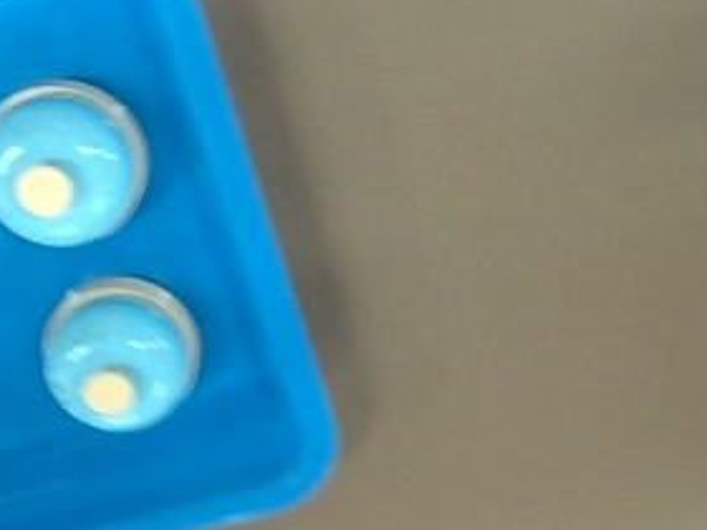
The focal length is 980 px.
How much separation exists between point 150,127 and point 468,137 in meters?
0.129

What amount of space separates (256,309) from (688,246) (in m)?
0.190

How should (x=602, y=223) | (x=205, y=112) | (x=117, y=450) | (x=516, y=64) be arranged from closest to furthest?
(x=205, y=112) < (x=516, y=64) < (x=602, y=223) < (x=117, y=450)

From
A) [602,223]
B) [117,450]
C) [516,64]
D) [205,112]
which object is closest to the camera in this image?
[205,112]

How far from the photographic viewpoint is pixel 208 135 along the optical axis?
368 mm

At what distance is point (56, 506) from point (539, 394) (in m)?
0.228

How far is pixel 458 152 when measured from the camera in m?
0.406

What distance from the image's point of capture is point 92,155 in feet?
1.199

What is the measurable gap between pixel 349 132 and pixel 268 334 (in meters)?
0.089

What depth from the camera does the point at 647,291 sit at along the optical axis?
1.421 ft

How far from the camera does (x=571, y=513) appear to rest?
47.6 centimetres

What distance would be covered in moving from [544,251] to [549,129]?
0.176 feet

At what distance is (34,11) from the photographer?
377 mm

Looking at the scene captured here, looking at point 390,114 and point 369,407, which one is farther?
point 369,407

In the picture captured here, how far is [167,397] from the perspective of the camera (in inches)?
16.04

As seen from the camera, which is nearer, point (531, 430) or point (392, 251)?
point (392, 251)

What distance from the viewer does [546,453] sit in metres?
0.462

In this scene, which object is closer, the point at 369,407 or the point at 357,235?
the point at 357,235

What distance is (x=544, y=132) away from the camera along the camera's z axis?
15.93 inches

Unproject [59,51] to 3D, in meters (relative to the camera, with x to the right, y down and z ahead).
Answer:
(-0.115, -0.083, 0.383)

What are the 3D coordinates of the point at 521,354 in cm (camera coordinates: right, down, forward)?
(7.6, 4.1, 44.3)

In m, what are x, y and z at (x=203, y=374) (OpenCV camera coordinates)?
(-0.067, 0.049, 0.438)

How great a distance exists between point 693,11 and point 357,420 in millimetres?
227
